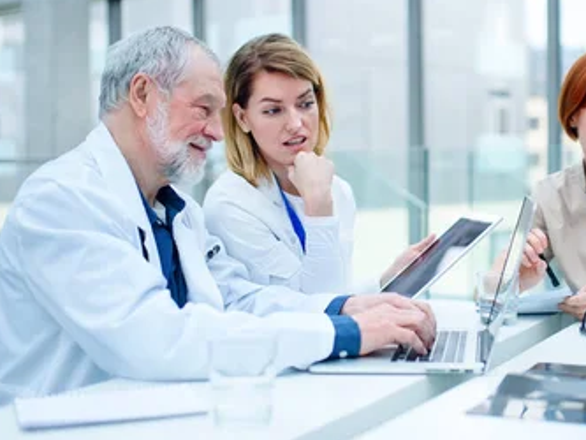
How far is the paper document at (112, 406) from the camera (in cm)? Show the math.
Edges: (15, 413), (209, 395)
Real size ≈ 29.7 cm
Apparent size = √((209 - 15)² + (413 - 395)²) = 195 px
Focal length ≈ 900 px
Depth = focal length · real size / apparent size = 900 · 29.7 / 195 = 137.1 cm
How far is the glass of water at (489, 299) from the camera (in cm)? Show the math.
Edges: (485, 274), (485, 325)
Real size ≈ 12.0 cm
Apparent size = 325 - 274 = 51 px
Depth = focal length · real size / apparent size = 900 · 12.0 / 51 = 211.8 cm
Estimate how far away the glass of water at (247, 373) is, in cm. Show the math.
Edges: (254, 331), (254, 426)
Real size ≈ 14.2 cm
Apparent size = 426 - 331 = 95 px
Depth = focal length · real size / apparent size = 900 · 14.2 / 95 = 134.5 cm
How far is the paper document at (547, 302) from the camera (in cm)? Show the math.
Edges: (517, 298), (570, 295)
Real size ≈ 13.8 cm
Apparent size = √((570 - 517)² + (298 - 295)²) = 53 px
Depth = focal length · real size / apparent size = 900 · 13.8 / 53 = 234.3 cm
